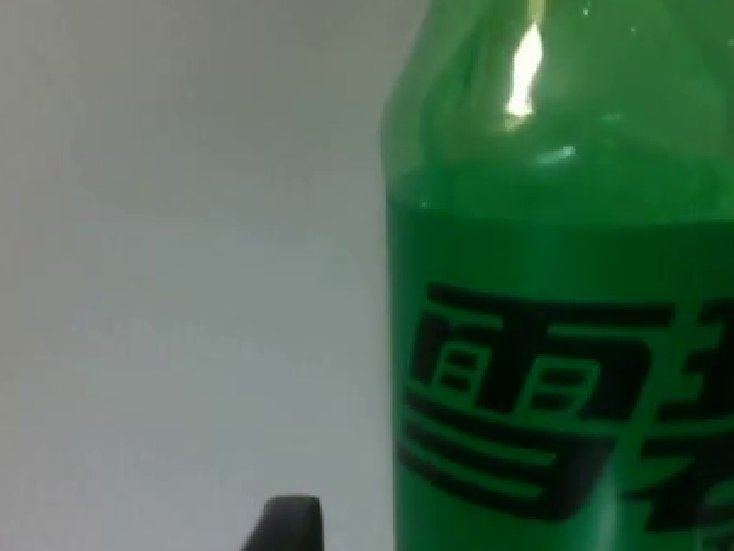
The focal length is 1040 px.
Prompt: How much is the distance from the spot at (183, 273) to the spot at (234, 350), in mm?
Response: 17 mm

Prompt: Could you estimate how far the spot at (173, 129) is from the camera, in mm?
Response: 180 mm

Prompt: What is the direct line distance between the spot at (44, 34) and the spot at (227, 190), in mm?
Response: 40 mm

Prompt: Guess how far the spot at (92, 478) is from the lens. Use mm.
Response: 195 mm

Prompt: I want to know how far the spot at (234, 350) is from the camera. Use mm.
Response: 189 mm

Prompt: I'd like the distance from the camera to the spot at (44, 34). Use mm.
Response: 176 mm

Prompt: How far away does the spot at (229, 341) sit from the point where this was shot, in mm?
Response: 189 mm

